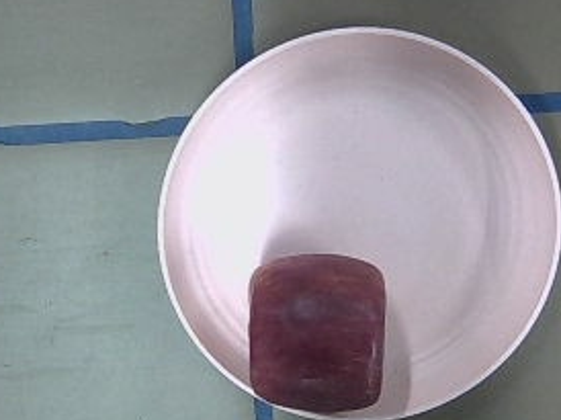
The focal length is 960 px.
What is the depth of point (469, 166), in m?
0.48
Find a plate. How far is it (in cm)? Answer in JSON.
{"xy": [371, 146], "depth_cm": 48.0}
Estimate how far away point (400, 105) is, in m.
0.47
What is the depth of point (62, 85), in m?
0.48
